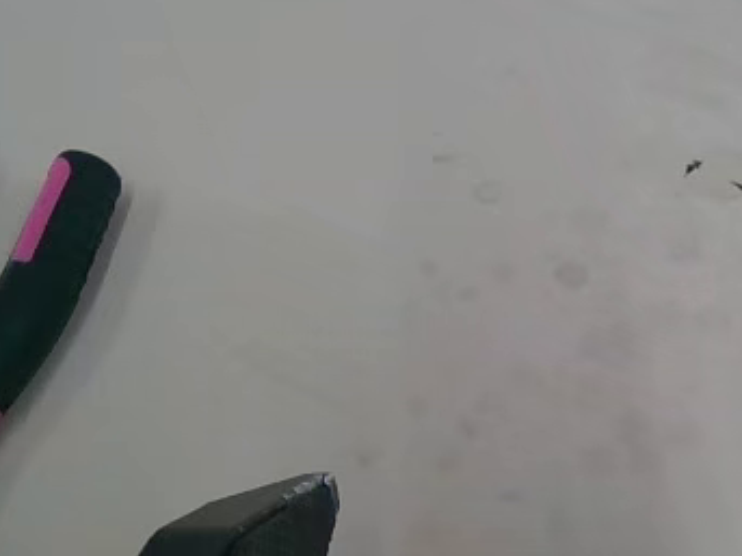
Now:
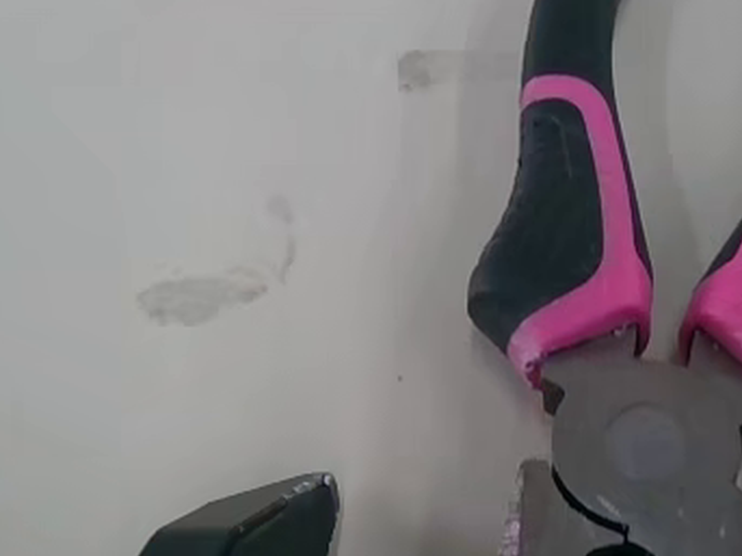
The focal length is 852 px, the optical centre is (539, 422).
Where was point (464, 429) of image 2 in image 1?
out of view
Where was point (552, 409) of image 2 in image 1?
out of view
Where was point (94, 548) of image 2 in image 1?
out of view
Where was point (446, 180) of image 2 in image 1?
out of view
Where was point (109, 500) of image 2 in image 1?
out of view
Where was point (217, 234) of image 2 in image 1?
out of view
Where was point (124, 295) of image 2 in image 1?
out of view
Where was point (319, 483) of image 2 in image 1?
on the gripper
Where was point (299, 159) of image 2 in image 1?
out of view
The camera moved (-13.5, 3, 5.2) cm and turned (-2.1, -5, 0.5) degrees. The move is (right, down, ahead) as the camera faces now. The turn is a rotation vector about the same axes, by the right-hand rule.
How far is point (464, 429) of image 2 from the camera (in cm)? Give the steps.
In image 1: out of view, so can't triangulate
Depth by eye ~ 10.8 cm
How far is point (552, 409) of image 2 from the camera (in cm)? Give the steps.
In image 1: out of view, so can't triangulate
Depth by eye ~ 9.8 cm
